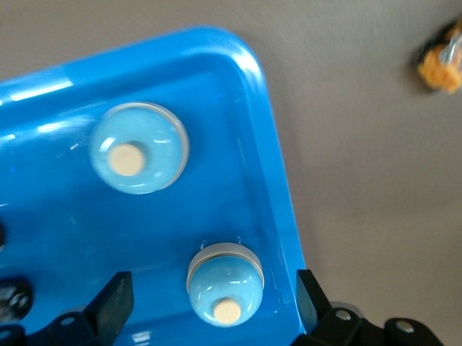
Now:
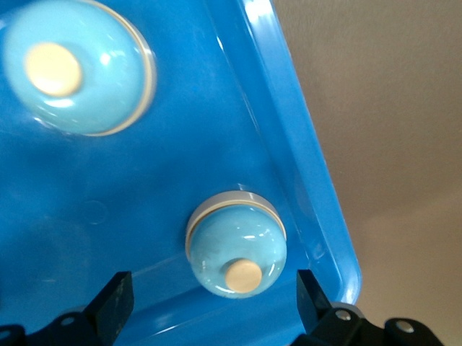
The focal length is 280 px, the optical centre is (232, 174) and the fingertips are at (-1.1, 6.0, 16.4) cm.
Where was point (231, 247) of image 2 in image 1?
[221, 288]
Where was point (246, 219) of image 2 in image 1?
[236, 268]
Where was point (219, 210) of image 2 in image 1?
[216, 258]
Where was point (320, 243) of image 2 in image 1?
[289, 292]
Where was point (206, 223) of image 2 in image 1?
[206, 266]
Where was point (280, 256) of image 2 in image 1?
[256, 299]
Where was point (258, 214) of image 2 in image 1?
[244, 265]
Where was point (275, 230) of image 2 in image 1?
[256, 278]
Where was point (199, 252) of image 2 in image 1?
[197, 287]
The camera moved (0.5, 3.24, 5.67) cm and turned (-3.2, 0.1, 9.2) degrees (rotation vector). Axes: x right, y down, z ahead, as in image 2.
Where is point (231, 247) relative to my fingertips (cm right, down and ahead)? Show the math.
Same point in image 1: (221, 288)
Lens distortion: small, but the point shifts too little to triangulate reliably
Estimated depth ≈ 14.8 cm
Right of the camera = (x − centre x) × depth / focal length = (231 − 232) × 14.8 / 280 = -0.1 cm
Down from the camera = (y − centre y) × depth / focal length = (247 − 174) × 14.8 / 280 = 3.9 cm
From the fingertips = (right, down, depth) − fingertips = (-0.1, 3.9, 14.8) − (-1.1, 6.0, 16.4) = (1.0, -2.1, -1.6) cm
Would the fingertips close on that exact spot? no
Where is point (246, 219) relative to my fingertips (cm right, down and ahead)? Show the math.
Same point in image 1: (236, 268)
Lens distortion: small
Corrected for the turn = (236, 268) rotated by (3.2, -0.1, -9.2) degrees = (249, 249)
Parallax in y = 249 − 219 = 30 px
Pixels from centre = 249 − 174 = 75 px
Depth = (focal length × move down − pixels from centre × move ahead) / parallax = (280 × 3.24 − 75 × 5.67) / 30 = (907.2 − 425.25) / 30 = 481.95 / 30 = 16.1 cm
Right of the camera = (x − centre x) × depth / focal length = (246 − 232) × 16.1 / 280 = 0.8 cm
Down from the camera = (y − centre y) × depth / focal length = (219 − 174) × 16.1 / 280 = 2.6 cm
From the fingertips = (right, down, depth) − fingertips = (0.8, 2.6, 16.1) − (-1.1, 6.0, 16.4) = (1.9, -3.4, -0.3) cm
Would the fingertips close on that exact spot? no
